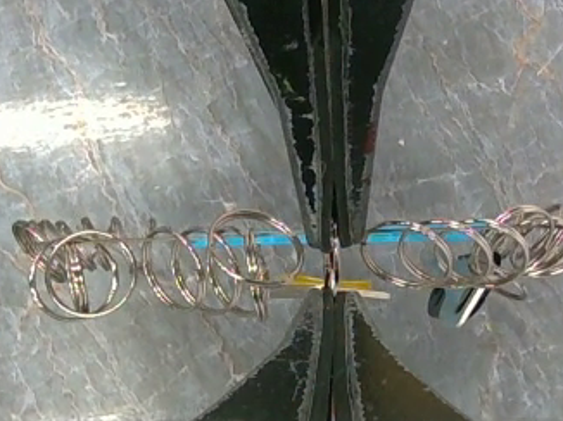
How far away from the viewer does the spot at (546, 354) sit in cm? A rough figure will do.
35
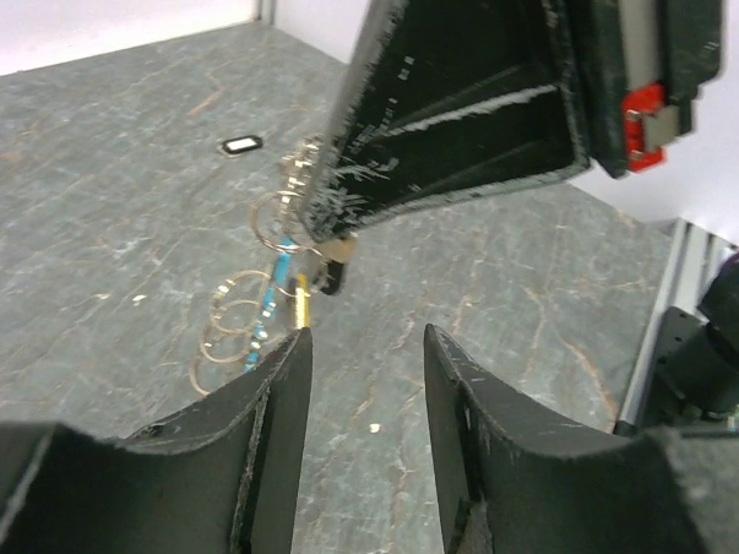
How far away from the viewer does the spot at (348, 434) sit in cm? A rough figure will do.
33
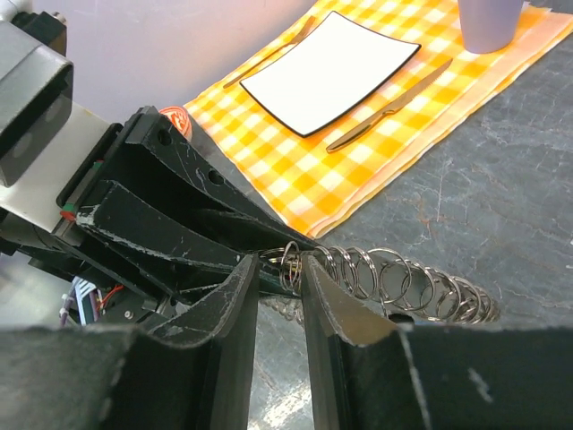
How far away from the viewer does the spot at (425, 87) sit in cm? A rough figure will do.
47
